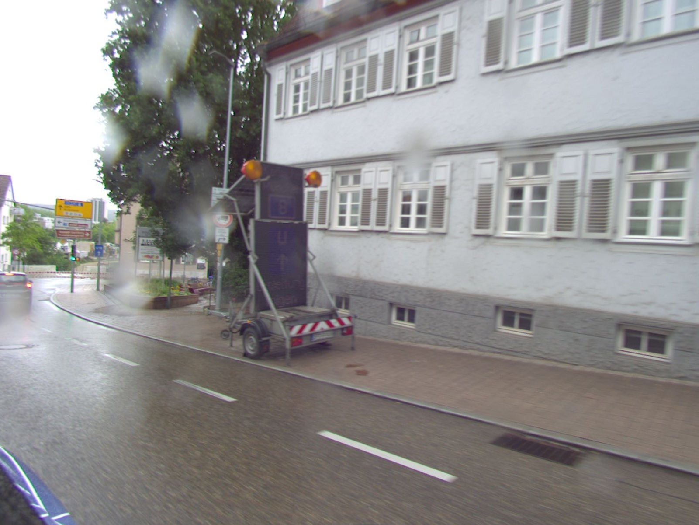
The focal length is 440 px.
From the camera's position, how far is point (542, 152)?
7.37m

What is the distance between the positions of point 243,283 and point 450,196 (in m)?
9.05

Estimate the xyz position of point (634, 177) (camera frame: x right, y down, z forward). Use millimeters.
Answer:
(4343, -1248, 6420)

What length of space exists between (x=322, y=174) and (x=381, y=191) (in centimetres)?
140

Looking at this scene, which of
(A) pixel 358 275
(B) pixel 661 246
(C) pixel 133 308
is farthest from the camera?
(C) pixel 133 308

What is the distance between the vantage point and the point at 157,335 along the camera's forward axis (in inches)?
417

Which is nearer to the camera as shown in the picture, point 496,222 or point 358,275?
point 496,222

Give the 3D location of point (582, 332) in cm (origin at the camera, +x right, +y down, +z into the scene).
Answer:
(370, 107, 675)

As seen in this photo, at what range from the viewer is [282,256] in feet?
27.7

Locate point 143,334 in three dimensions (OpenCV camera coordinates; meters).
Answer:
(-5.04, 1.72, 10.94)

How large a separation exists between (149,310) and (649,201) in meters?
16.8

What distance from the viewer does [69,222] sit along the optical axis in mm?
31427

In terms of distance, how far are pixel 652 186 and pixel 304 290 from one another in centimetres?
629

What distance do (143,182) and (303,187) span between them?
10.2 metres

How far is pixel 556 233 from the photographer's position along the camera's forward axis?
7.05 meters

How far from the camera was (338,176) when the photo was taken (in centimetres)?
1068

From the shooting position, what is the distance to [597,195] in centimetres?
661

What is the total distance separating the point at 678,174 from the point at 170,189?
16.7 meters

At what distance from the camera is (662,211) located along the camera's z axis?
6.18 metres

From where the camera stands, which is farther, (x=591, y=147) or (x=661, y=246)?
(x=591, y=147)

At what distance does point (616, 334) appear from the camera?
6.47 m

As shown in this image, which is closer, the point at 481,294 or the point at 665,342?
the point at 665,342

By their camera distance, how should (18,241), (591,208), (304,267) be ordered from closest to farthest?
(591,208), (304,267), (18,241)
